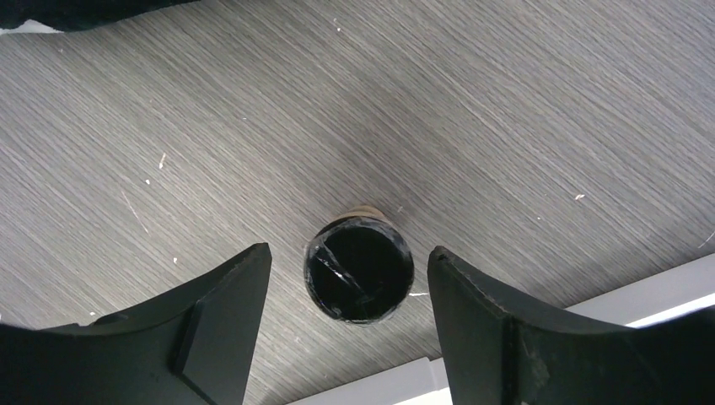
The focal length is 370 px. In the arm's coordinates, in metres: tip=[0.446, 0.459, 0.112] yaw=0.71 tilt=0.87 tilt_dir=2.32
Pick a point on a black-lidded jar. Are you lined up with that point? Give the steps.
Black-lidded jar: at (358, 267)
Spot straight below the gripper: (345, 251)
Gap right in the picture ≈ 0.006 m
Gap up in the picture ≈ -0.004 m
Picture right, in the arm's axes = (cos(yaw), sin(yaw)) = (cos(0.71), sin(0.71)) = (0.758, 0.652)
Picture up, in the arm's axes = (-sin(yaw), cos(yaw)) = (-0.652, 0.758)
Move = gap right × picture right + gap up × picture up = 0.006 × (0.758, 0.652) + (-0.004) × (-0.652, 0.758) = (0.007, 0.001) m
New position = tip + move = (0.446, 0.459) + (0.007, 0.001) = (0.453, 0.460) m
Distance to move = √(0.007² + 0.001²) = 0.007 m
Lined up (within 0.02 m)? 0.007 < 0.02, so yes
